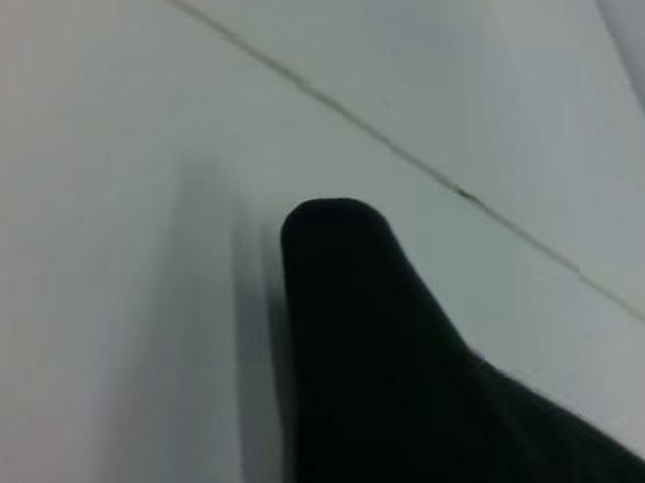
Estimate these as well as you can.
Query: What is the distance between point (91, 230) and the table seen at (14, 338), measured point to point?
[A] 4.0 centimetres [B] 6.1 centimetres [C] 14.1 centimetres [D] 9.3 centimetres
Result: A
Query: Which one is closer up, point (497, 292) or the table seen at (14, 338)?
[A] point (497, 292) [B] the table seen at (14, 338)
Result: B
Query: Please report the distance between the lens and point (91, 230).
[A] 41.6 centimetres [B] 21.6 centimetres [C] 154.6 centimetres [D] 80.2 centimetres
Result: B
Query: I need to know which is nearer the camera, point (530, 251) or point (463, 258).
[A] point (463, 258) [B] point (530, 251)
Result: A
